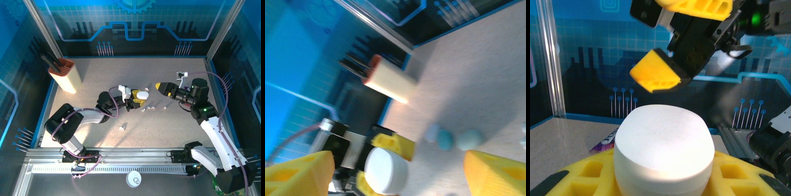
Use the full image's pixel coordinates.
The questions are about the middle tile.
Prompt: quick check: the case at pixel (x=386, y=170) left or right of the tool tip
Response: left

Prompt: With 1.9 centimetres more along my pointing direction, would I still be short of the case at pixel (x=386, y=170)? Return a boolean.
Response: True

